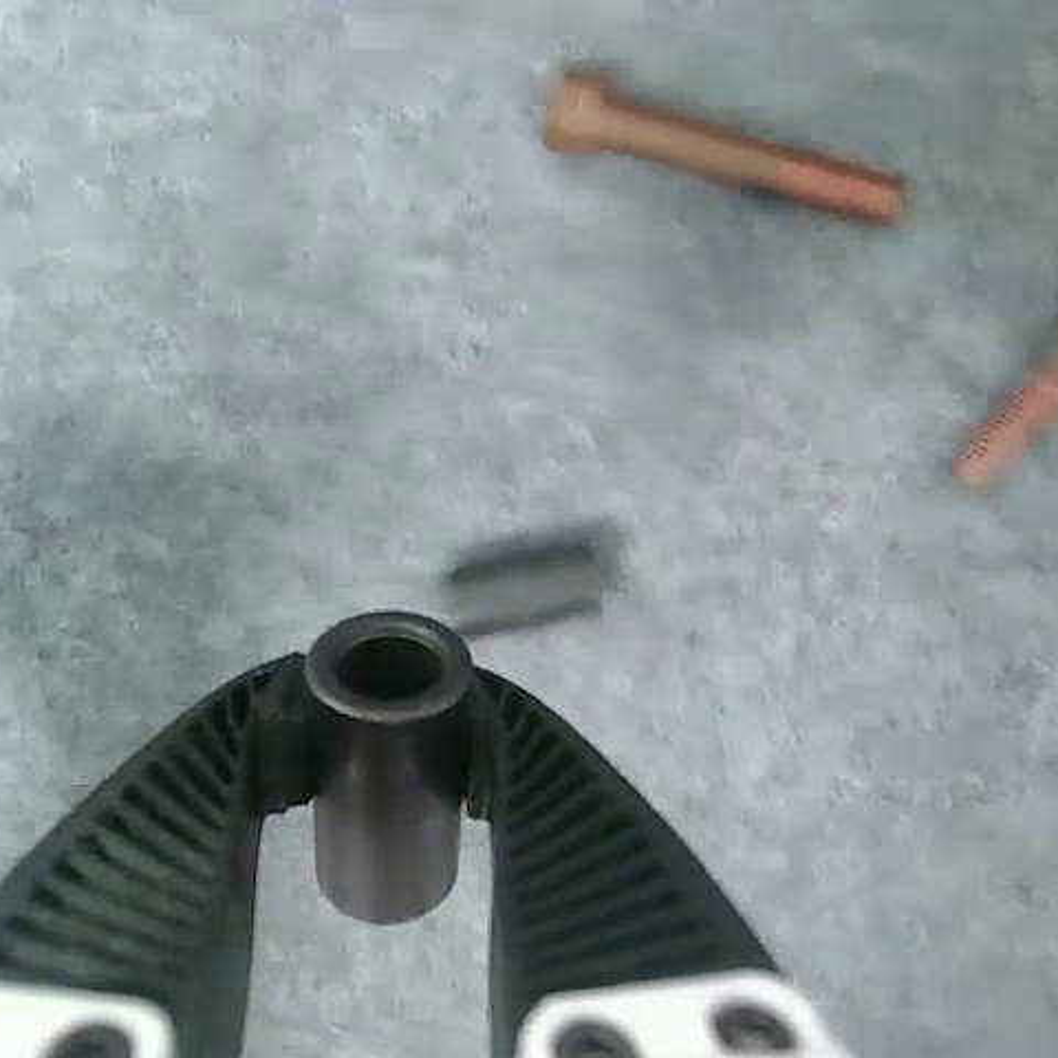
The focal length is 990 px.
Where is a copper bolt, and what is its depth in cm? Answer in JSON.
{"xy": [587, 120], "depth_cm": 19.6}
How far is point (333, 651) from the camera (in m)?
0.123
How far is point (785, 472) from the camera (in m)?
0.225
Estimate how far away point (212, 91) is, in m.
0.215
